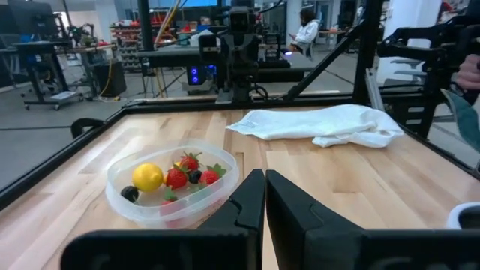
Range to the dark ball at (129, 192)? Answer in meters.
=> 0.353 meters
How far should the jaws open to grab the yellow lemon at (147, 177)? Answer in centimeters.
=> 4.3 centimeters
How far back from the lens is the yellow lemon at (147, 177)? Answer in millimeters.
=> 359 millimeters
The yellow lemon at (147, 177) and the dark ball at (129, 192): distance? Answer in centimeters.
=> 3.3 centimeters
